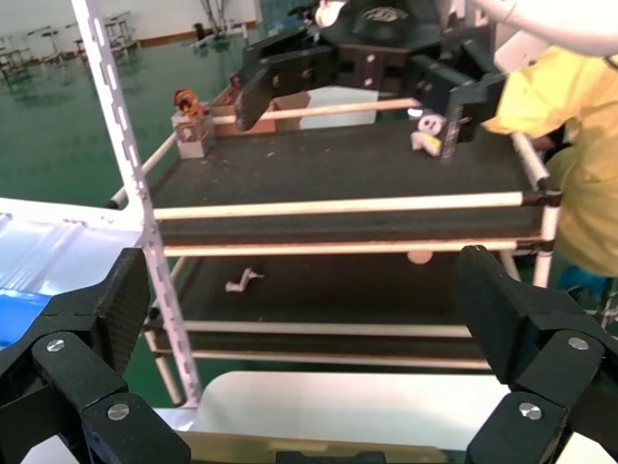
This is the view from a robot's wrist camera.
distance from the dark cart near [334, 165] to the surface at [209, 215] is roughly 17 inches
The camera depth at the surface at [209, 215] is 47 inches.
The dark cart near [334, 165] is at a depth of 57 inches.
